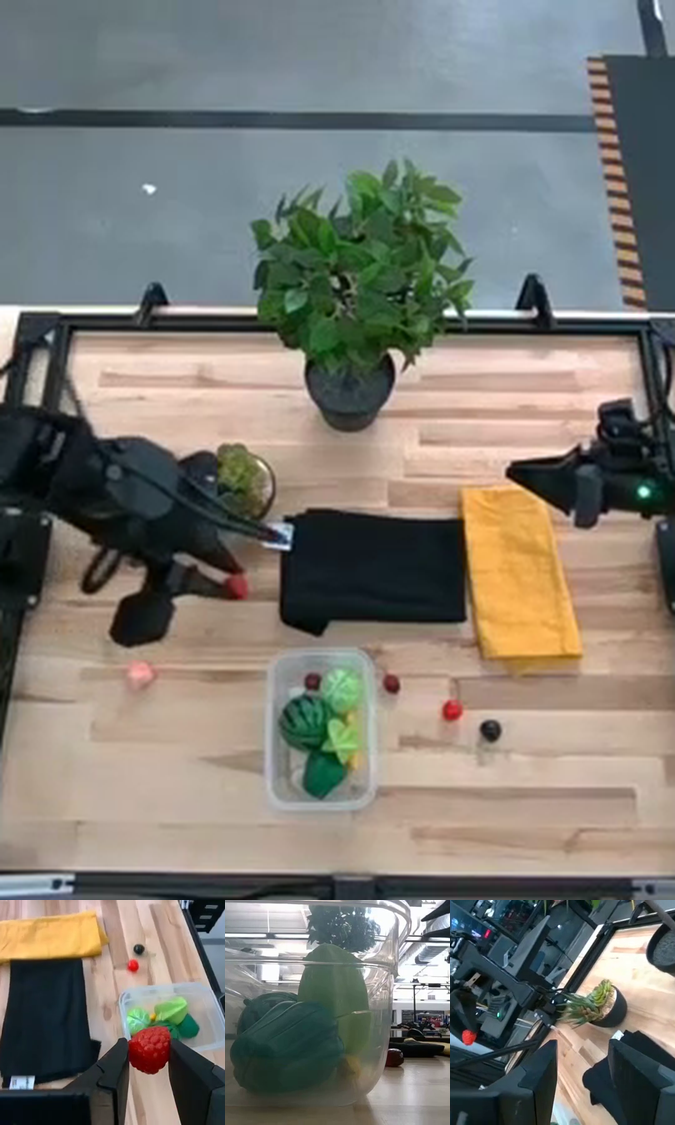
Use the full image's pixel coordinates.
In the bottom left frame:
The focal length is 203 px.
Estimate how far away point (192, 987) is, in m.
0.361
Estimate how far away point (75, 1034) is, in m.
0.357
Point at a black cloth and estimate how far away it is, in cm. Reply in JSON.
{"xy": [44, 1019], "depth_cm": 37.5}
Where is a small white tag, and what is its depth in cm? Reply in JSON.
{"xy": [23, 1082], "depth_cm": 32.3}
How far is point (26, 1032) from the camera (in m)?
0.355
